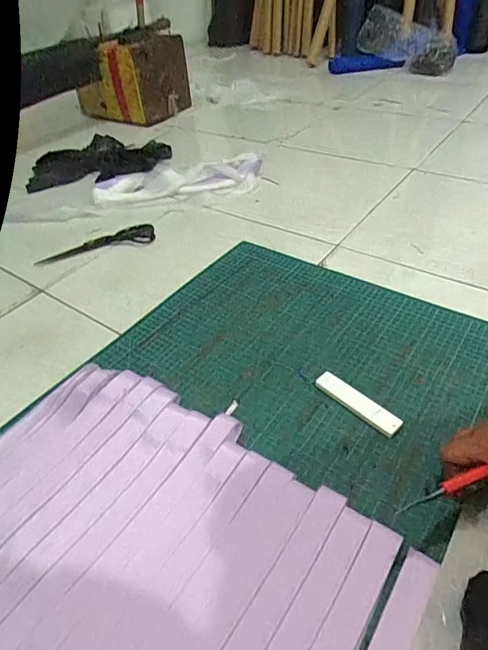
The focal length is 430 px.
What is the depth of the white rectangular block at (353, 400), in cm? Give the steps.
Opposite edges: (318, 377), (398, 431)
Actual size across the view: about 12.2 cm
Size in pixels = sqrt((398 - 318)^2 + (431 - 377)^2) = 97 px
Depth = focal length * actual size / size in pixels = 430 * 12.2 / 97 = 54.1 cm
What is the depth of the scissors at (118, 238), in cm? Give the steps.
Opposite edges: (36, 262), (155, 237)
Actual size across the view: about 25.0 cm
Size in pixels = sqrt((155 - 36)^2 + (262 - 237)^2) = 122 px
Depth = focal length * actual size / size in pixels = 430 * 25.0 / 122 = 88.1 cm
